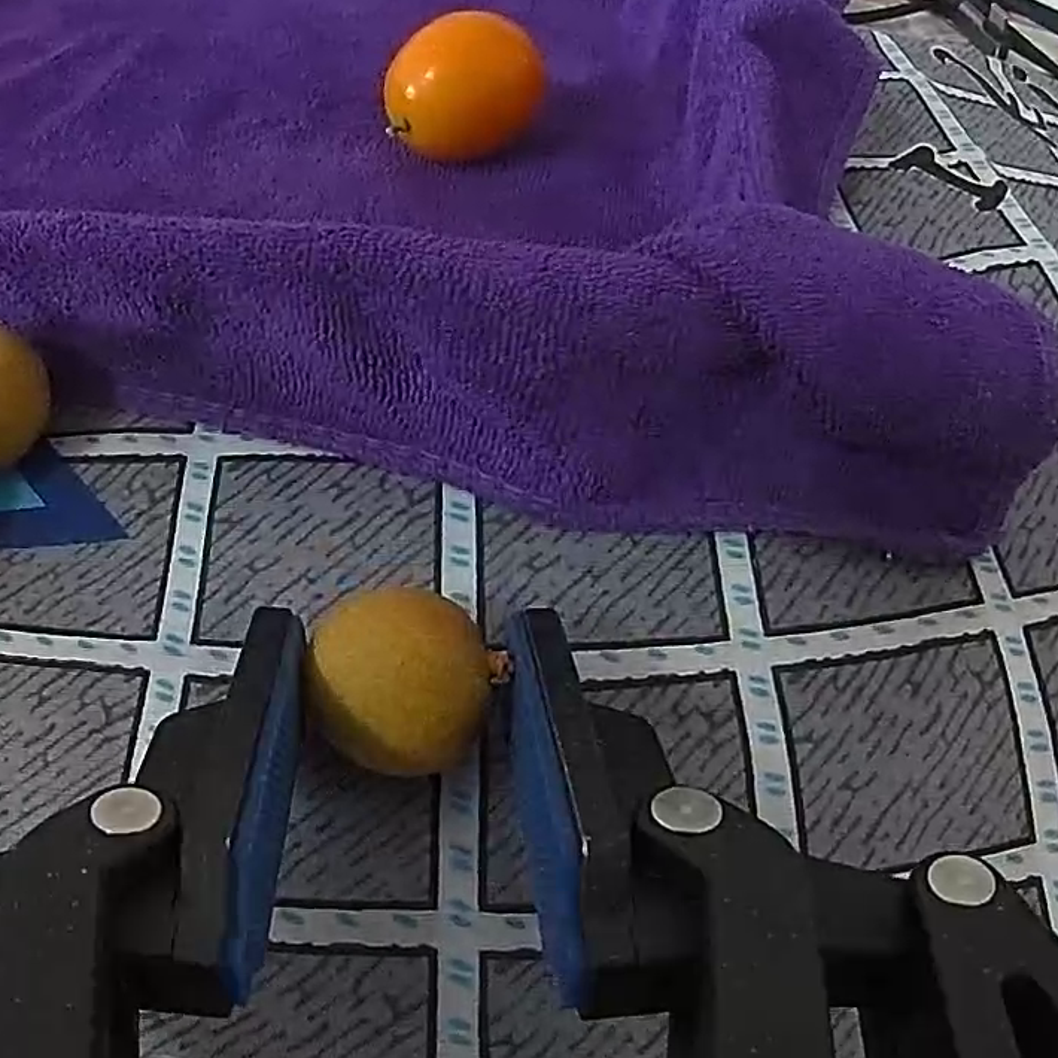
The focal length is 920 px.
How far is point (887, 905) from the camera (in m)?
0.06
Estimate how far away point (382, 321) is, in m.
0.13
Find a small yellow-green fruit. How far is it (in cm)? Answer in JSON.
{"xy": [398, 680], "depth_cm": 10.4}
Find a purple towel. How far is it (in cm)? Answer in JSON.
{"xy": [239, 166], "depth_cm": 19.9}
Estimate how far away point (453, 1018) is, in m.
0.09
